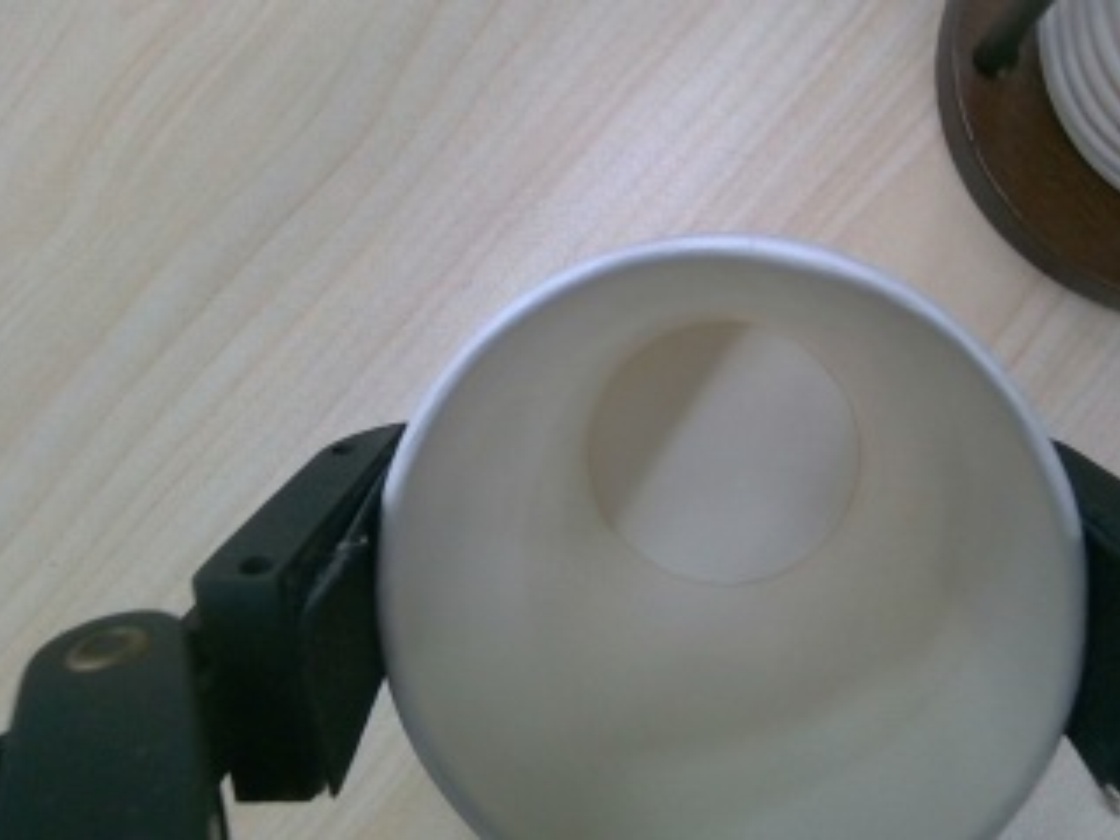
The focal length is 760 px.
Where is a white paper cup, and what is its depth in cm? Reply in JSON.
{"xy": [733, 621], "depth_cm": 10.2}
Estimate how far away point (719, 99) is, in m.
0.163
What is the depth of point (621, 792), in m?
0.084
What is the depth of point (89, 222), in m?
0.172
